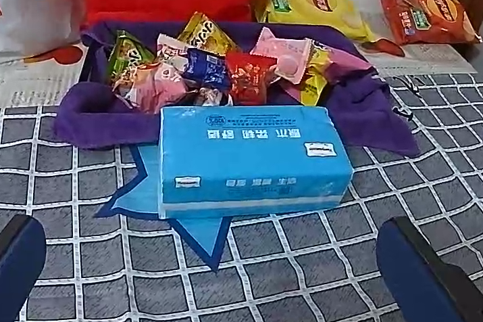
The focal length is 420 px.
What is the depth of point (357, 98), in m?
0.464
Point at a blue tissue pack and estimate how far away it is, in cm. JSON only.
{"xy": [252, 160], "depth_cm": 32.3}
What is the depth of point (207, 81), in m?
0.436
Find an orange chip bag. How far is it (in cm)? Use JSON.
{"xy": [423, 15], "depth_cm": 64.1}
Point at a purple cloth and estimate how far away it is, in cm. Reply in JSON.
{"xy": [366, 119], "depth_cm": 40.8}
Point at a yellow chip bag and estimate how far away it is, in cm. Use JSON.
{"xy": [313, 9], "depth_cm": 60.3}
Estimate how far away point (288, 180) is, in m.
0.320
